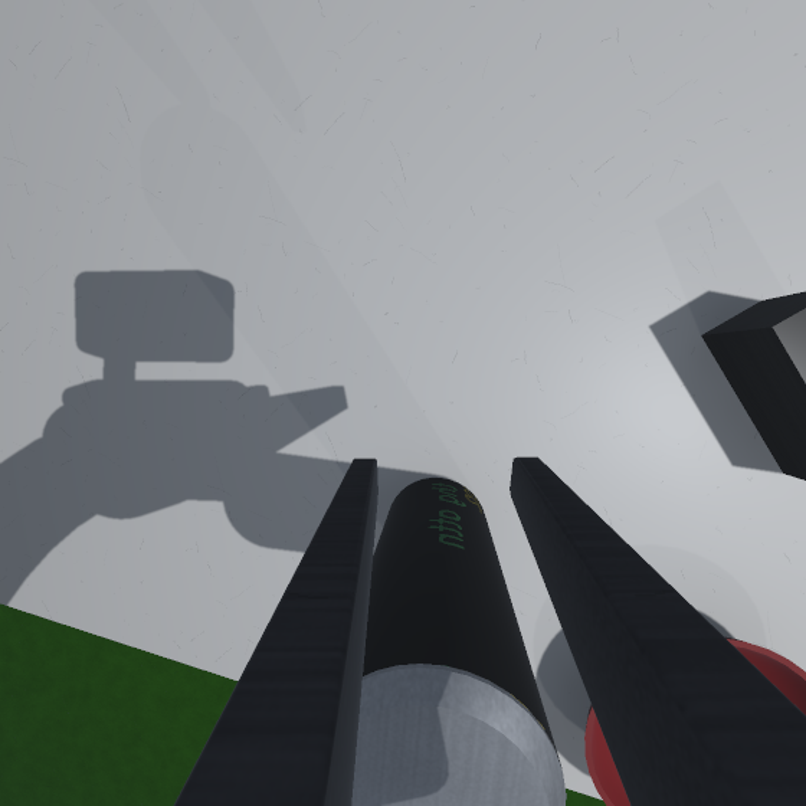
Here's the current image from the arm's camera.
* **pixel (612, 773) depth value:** 19.1 centimetres
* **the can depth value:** 7.3 centimetres
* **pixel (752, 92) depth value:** 16.9 centimetres
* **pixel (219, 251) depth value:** 20.1 centimetres
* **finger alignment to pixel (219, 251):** 11.0 centimetres to the left, then 5.2 centimetres up
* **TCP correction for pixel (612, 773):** 9.7 centimetres to the right, then 19.7 centimetres down
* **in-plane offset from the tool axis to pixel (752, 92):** 14.9 centimetres to the right, then 11.9 centimetres up
